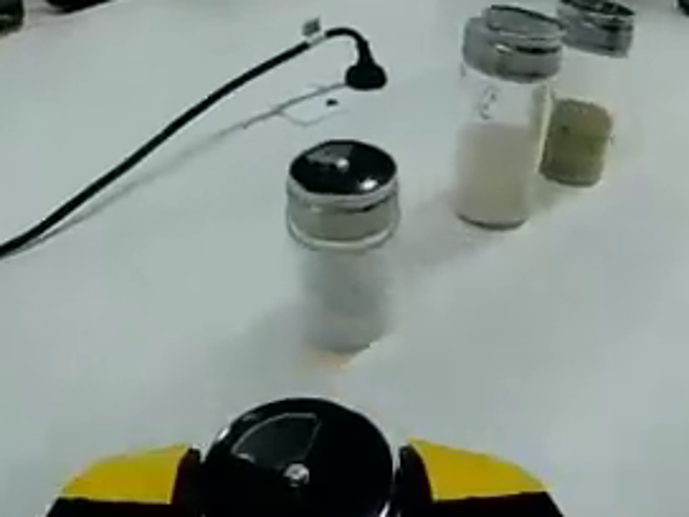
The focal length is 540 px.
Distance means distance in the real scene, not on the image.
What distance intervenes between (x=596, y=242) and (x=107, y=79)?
0.49m

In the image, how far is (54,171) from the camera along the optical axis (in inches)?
14.63

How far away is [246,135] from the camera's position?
40.5cm

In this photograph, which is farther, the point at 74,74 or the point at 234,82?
the point at 74,74

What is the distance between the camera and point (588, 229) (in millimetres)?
315

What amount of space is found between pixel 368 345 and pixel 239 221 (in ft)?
0.40

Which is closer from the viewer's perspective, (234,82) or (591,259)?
(591,259)

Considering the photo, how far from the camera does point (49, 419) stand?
8.43 inches

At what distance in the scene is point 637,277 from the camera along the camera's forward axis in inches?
11.10

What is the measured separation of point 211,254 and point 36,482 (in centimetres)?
16.2

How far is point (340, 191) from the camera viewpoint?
0.643 feet

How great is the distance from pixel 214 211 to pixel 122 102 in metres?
0.22

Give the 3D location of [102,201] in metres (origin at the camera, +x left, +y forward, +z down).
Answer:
(0.168, 0.342, -0.038)

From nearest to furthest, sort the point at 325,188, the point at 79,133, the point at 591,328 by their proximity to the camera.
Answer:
the point at 325,188, the point at 591,328, the point at 79,133

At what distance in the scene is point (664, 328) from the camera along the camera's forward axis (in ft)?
0.83

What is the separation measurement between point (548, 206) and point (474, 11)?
44.9 centimetres

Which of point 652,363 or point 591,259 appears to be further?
point 591,259

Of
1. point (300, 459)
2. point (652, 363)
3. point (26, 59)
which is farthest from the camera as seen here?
point (26, 59)

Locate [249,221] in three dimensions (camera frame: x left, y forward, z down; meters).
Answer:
(0.058, 0.324, -0.022)

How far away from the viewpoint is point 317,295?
0.23 metres

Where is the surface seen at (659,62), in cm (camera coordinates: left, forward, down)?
(-40.1, 55.0, -23.4)

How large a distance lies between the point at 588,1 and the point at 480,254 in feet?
0.61

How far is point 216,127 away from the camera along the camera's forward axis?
41.4 centimetres
